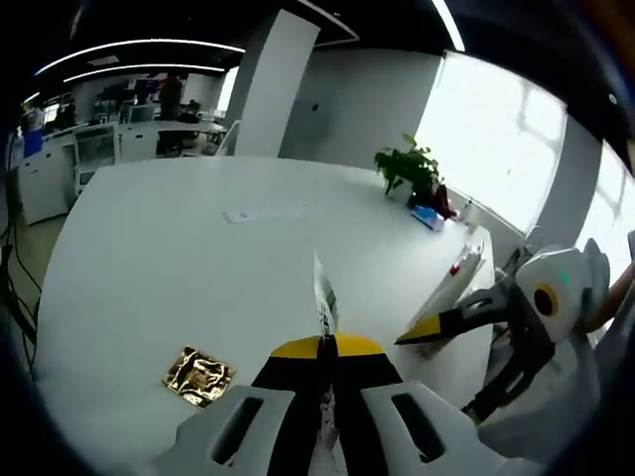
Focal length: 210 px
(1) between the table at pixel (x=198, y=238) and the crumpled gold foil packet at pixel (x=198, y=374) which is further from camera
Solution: the table
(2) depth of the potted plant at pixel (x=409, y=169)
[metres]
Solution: 0.926 m
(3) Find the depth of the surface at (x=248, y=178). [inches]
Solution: 27.0 in
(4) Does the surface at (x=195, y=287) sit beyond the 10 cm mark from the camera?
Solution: yes
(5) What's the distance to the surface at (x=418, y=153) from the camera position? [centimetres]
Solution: 91.8 cm
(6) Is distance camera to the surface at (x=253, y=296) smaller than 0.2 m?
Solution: no
